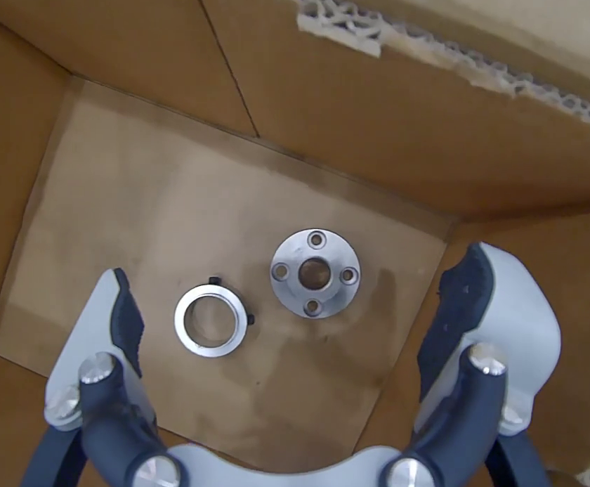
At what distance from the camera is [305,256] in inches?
8.05

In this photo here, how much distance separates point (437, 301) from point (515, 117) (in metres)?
0.149

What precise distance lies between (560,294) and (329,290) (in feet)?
0.389

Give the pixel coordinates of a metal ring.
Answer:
[209,322]

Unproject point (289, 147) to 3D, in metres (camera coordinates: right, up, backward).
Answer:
(-0.005, 0.062, -0.221)

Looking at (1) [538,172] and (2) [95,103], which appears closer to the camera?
(1) [538,172]

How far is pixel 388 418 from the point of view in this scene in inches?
8.11

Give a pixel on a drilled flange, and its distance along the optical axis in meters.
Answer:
(313, 270), 0.209 meters

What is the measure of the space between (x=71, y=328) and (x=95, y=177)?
111 millimetres

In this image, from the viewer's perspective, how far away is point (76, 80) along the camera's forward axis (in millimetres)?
233

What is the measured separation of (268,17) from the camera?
88 mm

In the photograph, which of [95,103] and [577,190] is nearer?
[577,190]

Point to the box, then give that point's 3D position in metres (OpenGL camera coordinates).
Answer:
(350,126), at (0.023, 0.049, -0.143)

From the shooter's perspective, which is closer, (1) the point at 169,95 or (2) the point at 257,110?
(2) the point at 257,110

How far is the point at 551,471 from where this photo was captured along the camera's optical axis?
0.301 ft

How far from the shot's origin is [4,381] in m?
0.219

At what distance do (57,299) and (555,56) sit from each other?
298mm

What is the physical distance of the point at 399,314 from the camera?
0.227 metres

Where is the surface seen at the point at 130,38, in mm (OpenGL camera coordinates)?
(-68, 84, -136)

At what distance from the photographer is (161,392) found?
23.5 centimetres
